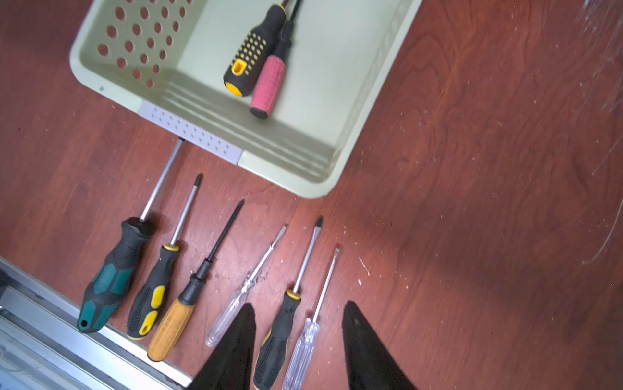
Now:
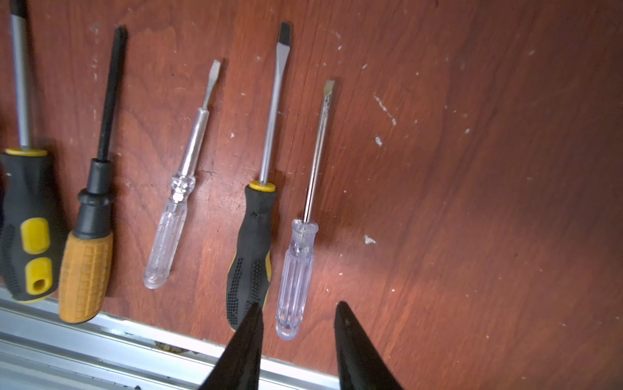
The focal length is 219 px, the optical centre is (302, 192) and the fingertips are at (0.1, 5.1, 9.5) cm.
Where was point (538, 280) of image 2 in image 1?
out of view
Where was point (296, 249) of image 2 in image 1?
[305, 338]
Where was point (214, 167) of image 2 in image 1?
[267, 276]
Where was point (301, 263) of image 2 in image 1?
[306, 349]
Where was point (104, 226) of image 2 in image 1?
[195, 298]
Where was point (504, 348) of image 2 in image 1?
out of view
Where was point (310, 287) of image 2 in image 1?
[307, 369]
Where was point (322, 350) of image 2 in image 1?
out of view
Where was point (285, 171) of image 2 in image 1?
[306, 287]
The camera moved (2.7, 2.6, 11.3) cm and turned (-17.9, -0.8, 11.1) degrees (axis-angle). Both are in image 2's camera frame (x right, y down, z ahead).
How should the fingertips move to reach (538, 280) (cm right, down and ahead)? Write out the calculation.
Match in image 1: out of view, so can't triangulate
Depth by eye ~ 13.9 cm
Right of the camera ~ 15.0 cm
Down from the camera ~ 5.2 cm
From the fingertips = (right, down, depth) - fingertips = (15.0, 5.2, 13.9) - (0.1, 5.1, 9.5) = (14.9, 0.1, 4.4) cm
Between the fingers? no
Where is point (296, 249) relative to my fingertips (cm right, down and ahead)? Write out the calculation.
Match in image 1: (305, 338)
Lens distortion: small, but non-square pixels can throw off triangulation
Depth by eye ~ 13.0 cm
Right of the camera ~ -0.4 cm
Down from the camera ~ 3.2 cm
From the fingertips = (right, down, depth) - fingertips = (-0.4, 3.2, 13.0) - (0.1, 5.1, 9.5) = (-0.5, -1.9, 3.5) cm
Between the fingers? no
